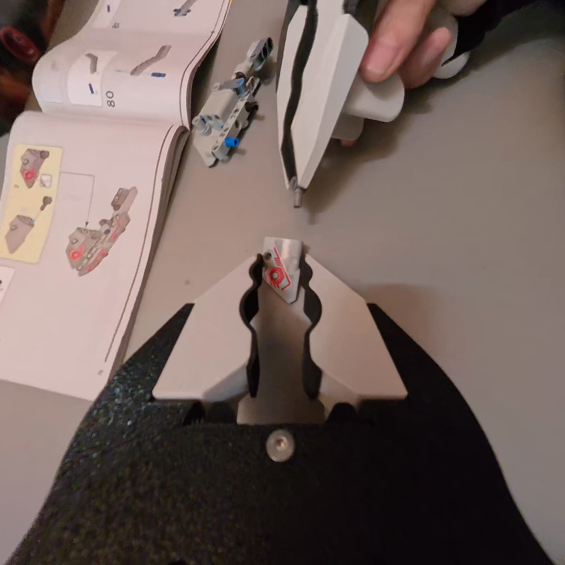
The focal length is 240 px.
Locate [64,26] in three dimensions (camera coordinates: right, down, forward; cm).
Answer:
(-20.2, -23.8, 22.0)

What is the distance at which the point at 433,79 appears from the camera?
0.581ft

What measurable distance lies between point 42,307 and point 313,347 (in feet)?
0.621

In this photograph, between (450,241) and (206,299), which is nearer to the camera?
(206,299)

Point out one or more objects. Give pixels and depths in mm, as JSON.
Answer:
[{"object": "open instruction booklet", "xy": [91, 214], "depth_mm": 167}, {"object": "grey table", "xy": [428, 244], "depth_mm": 150}, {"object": "small grey pin", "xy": [296, 199], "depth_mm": 130}]

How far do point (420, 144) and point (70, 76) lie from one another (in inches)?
10.45

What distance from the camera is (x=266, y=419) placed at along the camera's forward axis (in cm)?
13.5

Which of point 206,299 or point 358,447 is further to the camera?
point 206,299

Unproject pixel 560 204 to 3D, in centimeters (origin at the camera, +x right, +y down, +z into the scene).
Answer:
(17.5, -4.9, 14.9)

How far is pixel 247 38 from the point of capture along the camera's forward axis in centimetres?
19.9

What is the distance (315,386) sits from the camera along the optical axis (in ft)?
0.241

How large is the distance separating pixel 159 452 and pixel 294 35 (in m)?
0.195

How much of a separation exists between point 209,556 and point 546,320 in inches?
7.48

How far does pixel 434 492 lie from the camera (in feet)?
0.143

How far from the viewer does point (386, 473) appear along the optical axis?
46mm

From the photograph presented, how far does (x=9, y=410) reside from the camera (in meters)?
0.147

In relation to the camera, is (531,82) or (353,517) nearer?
(353,517)

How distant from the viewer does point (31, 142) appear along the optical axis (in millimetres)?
174
